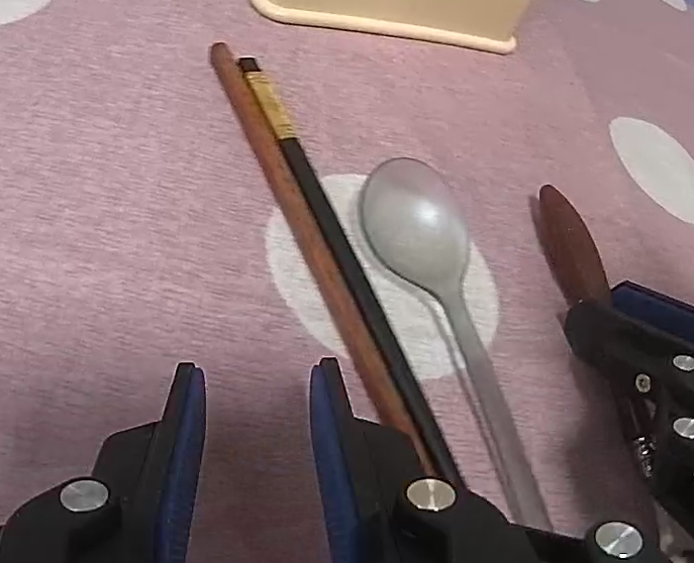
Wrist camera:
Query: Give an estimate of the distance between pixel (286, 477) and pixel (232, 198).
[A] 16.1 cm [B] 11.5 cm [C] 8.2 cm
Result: C
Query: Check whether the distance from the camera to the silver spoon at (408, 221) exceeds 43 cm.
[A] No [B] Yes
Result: A
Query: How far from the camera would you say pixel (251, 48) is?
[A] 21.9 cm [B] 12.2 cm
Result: A
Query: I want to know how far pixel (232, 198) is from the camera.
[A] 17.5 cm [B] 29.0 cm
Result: A
